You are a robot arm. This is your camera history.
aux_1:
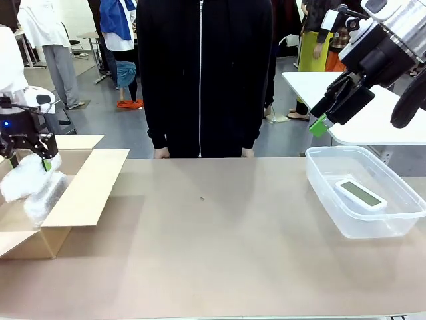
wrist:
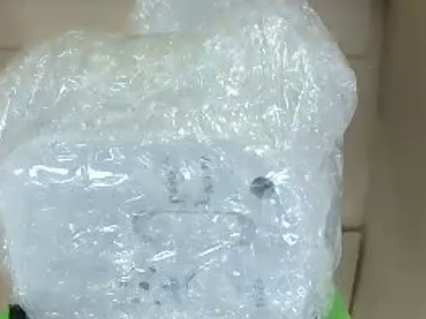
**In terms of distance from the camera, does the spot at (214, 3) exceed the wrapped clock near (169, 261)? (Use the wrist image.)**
Yes.

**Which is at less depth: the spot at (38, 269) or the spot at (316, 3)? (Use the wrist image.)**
The spot at (38, 269).

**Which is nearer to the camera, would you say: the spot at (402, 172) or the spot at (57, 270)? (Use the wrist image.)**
The spot at (57, 270).

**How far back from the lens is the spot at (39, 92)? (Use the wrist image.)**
12.0 cm.

